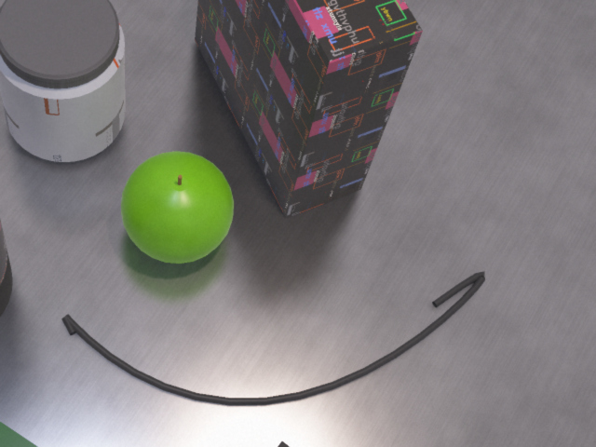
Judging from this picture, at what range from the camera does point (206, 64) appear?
89.1 cm

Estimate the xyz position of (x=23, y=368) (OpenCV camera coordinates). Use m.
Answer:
(-0.177, 0.093, 0.777)

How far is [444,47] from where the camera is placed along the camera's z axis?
3.035ft

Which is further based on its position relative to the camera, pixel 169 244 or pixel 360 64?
pixel 169 244

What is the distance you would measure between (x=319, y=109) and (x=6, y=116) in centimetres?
24.3

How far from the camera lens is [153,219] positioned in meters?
0.767

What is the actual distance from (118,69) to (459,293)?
27.9cm

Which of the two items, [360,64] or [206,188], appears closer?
[360,64]

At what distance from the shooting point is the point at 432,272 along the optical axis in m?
0.843

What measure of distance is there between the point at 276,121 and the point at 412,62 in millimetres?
171

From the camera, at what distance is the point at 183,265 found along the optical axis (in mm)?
821

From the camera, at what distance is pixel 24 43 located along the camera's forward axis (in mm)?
751

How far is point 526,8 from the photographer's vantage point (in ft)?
3.120

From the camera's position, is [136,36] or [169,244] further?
[136,36]

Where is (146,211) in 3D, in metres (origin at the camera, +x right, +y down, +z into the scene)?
(-0.097, -0.007, 0.769)

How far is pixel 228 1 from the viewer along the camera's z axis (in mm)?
790

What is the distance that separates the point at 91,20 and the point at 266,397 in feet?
0.875
